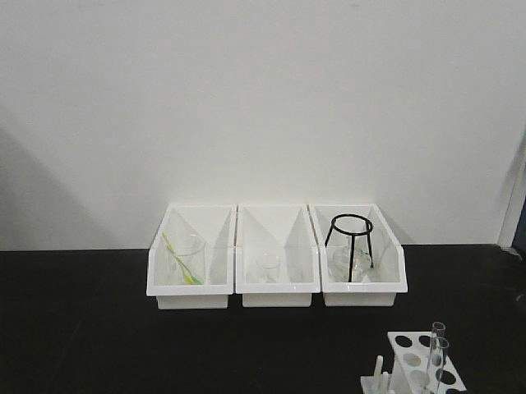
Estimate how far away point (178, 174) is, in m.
0.879
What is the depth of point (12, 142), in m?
0.834
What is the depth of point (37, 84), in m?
0.793
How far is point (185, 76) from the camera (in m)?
0.797
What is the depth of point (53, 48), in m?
0.770
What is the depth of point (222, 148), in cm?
86.0
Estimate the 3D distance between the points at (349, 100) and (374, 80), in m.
0.061
